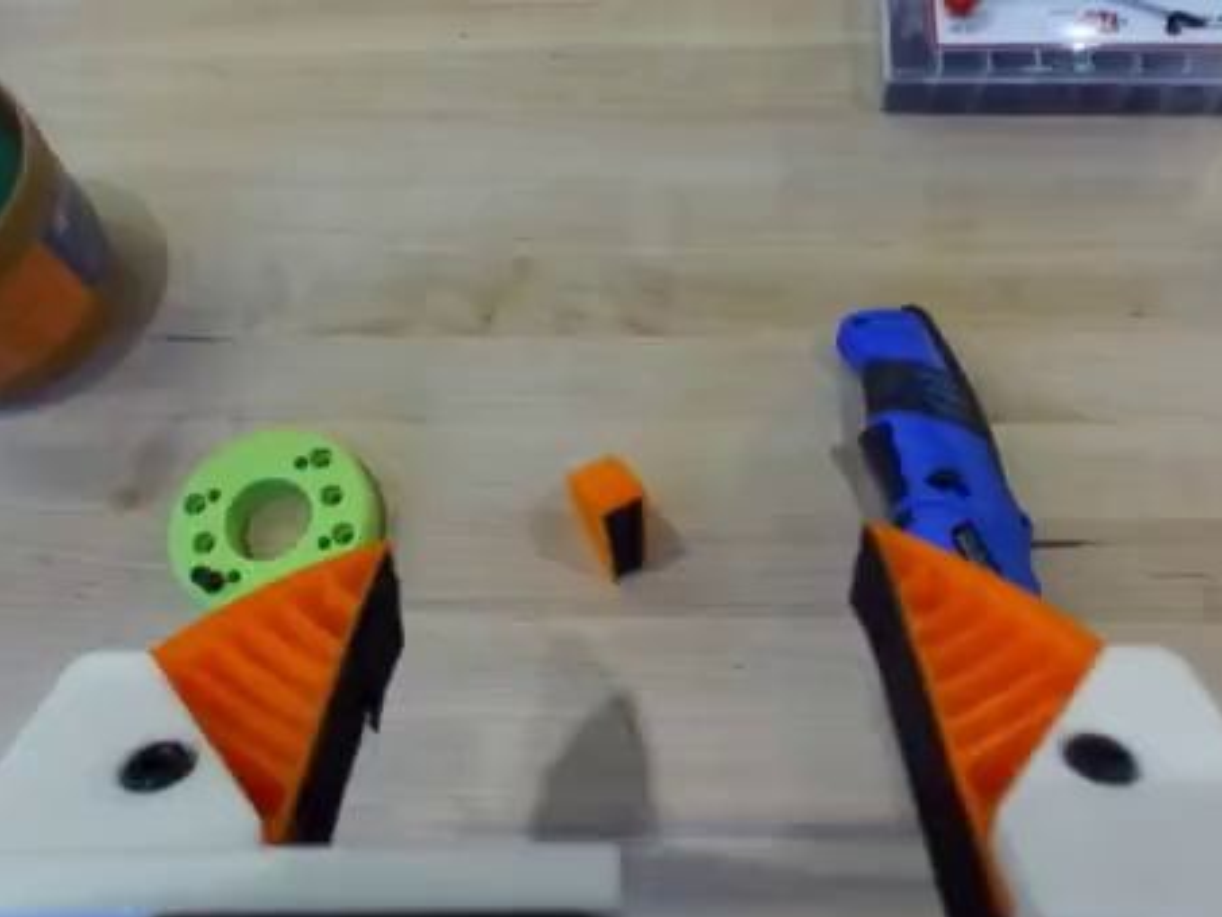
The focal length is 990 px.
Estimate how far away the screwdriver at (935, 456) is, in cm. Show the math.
Actual size ≈ 5.1 cm
Opposite edges: (874, 482), (991, 433)
Apparent size = sqrt((991 - 874)^2 + (482 - 433)^2) = 127 px
Depth = focal length * actual size / apparent size = 990 * 5.1 / 127 = 39.8 cm
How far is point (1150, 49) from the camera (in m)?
0.479
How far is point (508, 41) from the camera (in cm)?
54.7
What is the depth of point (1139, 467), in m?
0.439
